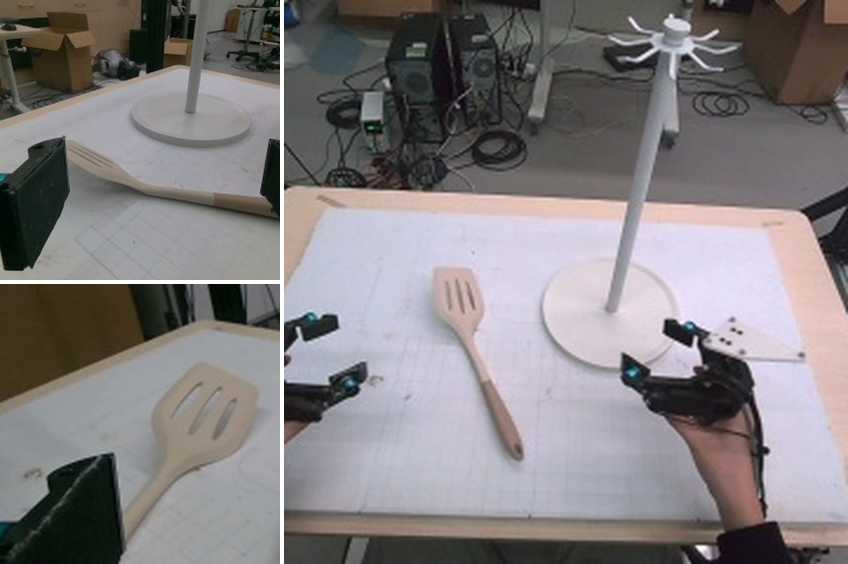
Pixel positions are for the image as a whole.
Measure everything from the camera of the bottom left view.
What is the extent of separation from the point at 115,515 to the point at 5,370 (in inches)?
77.65

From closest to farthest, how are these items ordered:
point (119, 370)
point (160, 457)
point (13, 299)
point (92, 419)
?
point (160, 457), point (92, 419), point (119, 370), point (13, 299)

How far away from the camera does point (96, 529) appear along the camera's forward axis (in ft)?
0.294

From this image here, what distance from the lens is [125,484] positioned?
37.5 centimetres

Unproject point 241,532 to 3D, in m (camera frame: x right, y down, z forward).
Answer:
(0.064, 0.069, 0.282)

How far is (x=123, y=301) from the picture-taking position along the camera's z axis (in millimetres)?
2104

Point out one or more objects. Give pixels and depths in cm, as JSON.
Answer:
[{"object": "spatula", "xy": [193, 432], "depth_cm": 38.2}]

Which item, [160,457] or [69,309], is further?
[69,309]

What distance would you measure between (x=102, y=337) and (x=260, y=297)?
101.1 cm

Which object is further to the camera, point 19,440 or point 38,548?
point 19,440

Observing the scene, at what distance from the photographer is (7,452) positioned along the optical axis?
0.491 meters

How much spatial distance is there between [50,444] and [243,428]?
7.89 inches

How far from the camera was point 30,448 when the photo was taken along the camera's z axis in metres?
0.483

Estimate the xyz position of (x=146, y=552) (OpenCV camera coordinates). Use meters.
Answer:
(0.004, 0.083, 0.293)

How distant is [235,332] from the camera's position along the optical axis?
2.163 ft

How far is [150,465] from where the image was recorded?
0.390 m

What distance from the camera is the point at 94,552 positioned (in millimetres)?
88

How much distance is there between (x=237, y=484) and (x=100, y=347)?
6.052ft
